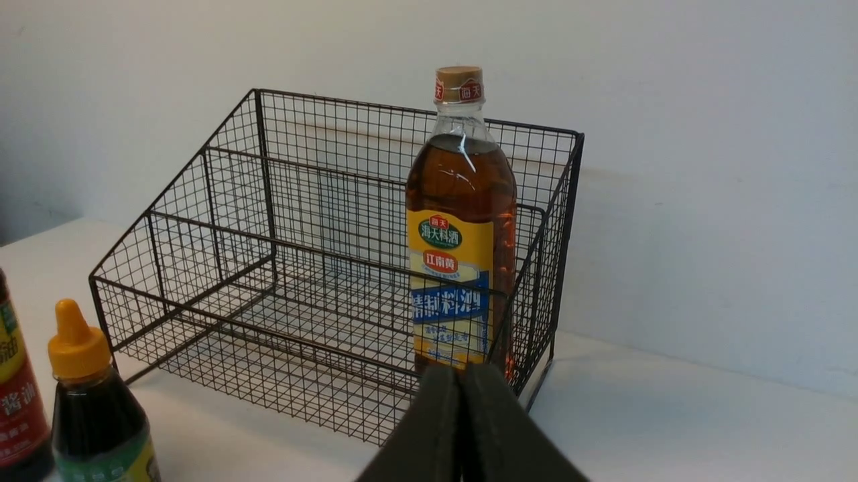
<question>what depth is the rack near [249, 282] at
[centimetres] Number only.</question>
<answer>77.8</answer>
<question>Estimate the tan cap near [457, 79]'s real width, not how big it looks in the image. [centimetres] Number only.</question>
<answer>3.3</answer>
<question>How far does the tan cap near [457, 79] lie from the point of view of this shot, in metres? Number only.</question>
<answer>0.424</answer>
